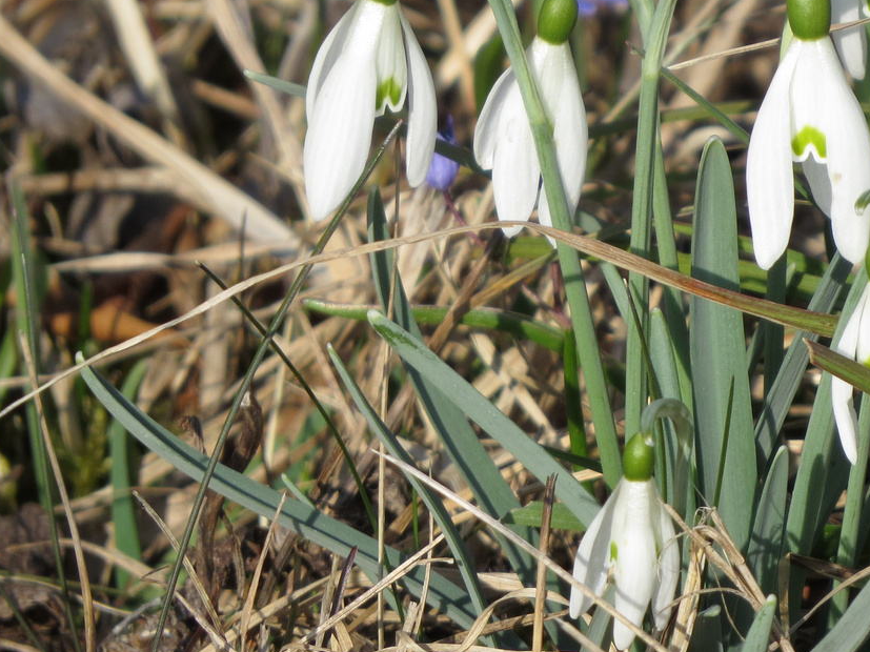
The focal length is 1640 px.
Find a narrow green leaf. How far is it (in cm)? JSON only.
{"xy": [721, 353], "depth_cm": 16.4}
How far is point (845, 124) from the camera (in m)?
0.14
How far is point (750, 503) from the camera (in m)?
0.17
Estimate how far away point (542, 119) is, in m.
0.15
